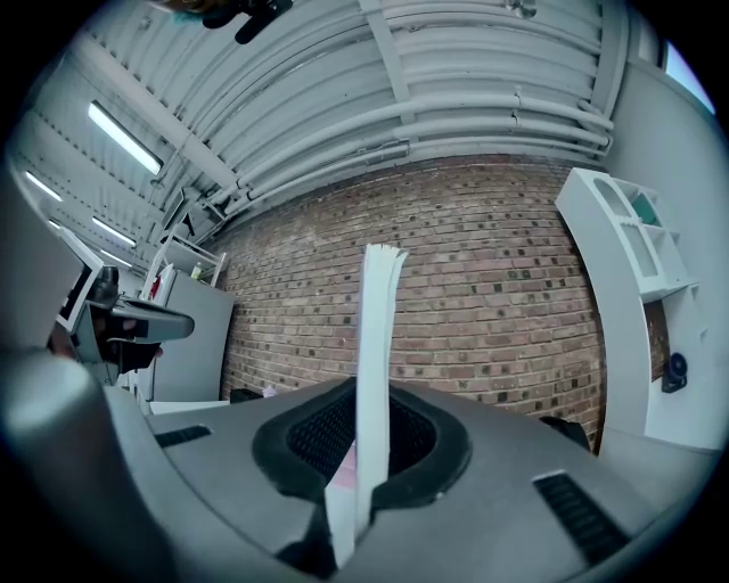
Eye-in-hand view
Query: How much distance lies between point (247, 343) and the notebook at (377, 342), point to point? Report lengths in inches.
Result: 52.3 inches
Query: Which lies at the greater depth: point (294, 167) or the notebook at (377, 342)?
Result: Point (294, 167)
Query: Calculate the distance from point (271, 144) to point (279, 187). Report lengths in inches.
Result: 21.1 inches
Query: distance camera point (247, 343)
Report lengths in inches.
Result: 41.7 inches
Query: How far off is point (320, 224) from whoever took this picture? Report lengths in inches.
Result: 47.1 inches
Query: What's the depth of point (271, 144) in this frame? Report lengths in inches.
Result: 49.0 inches
